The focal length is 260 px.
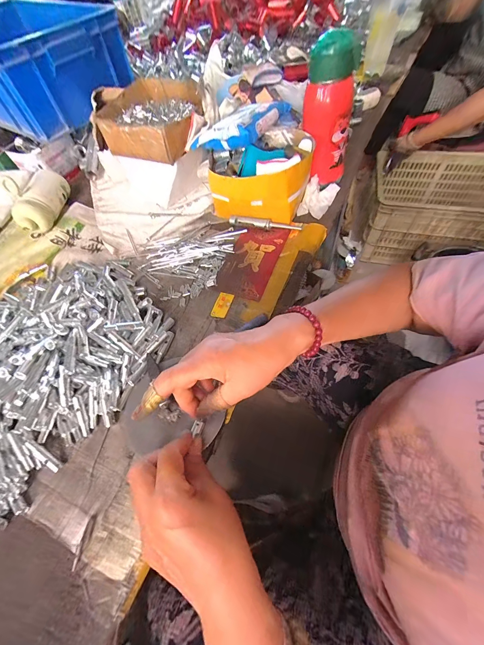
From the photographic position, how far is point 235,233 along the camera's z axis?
0.48 m

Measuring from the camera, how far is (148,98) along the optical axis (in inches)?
21.54

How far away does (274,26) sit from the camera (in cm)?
71.9

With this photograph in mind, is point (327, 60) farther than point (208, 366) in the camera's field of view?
Yes

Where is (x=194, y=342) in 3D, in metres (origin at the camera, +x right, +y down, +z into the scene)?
(-0.070, 0.030, 0.377)

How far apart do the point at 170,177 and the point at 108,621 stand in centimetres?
64.4

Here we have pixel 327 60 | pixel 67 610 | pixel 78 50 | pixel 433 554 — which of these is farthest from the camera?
pixel 78 50

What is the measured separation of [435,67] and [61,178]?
58.70 inches

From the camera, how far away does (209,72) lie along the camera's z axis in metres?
0.56

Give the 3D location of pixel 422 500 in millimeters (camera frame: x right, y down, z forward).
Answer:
(163, 160, 232)

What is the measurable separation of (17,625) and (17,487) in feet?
0.39

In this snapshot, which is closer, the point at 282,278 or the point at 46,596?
the point at 46,596

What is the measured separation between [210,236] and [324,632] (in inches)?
23.05

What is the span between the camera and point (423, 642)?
0.20m

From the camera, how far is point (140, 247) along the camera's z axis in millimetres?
501

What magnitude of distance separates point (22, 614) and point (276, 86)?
0.90 m

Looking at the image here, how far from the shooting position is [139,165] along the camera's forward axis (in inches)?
21.63

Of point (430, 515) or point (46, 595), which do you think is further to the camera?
point (46, 595)

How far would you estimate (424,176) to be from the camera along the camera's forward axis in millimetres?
1105

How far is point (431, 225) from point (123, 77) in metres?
1.05

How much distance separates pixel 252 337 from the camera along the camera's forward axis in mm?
270

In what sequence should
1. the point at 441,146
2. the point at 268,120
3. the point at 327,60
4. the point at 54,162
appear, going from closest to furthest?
the point at 327,60
the point at 268,120
the point at 54,162
the point at 441,146

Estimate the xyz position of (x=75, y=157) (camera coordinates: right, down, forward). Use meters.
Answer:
(-0.418, -0.413, 0.647)
